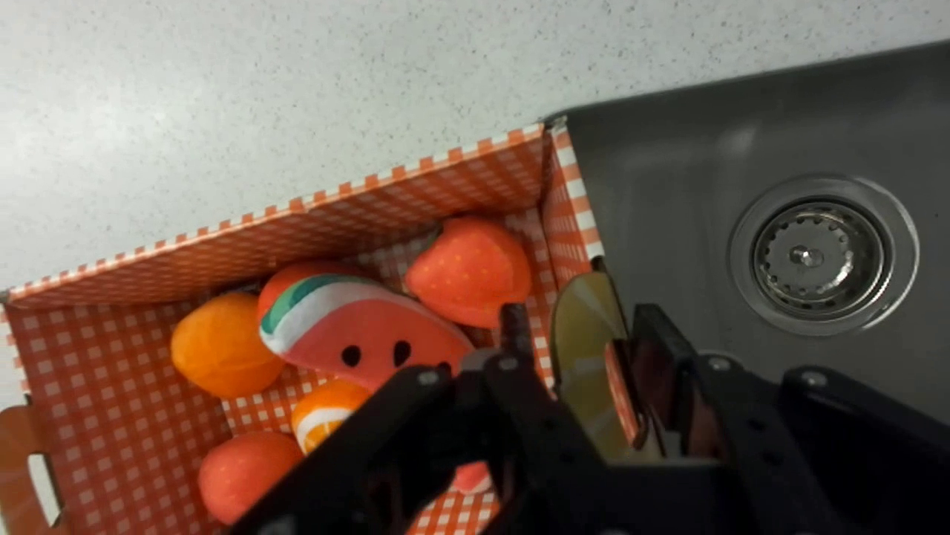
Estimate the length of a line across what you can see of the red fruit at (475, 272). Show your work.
Actual span ≈ 4.6 cm
Opposite edges: (442, 316), (507, 232)
Span in the image = sqrt((507 - 442)^2 + (316 - 232)^2) = 106 px
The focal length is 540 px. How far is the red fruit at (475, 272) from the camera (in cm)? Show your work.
Distance from the camera = focal length * actual span / span in the image = 540 * 4.6 / 106 = 23.4 cm
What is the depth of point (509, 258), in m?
0.23
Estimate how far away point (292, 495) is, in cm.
8.7
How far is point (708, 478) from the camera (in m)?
0.09
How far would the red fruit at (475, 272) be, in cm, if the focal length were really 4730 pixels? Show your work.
Distance from the camera = focal length * actual span / span in the image = 4730 * 4.6 / 106 = 205.3 cm
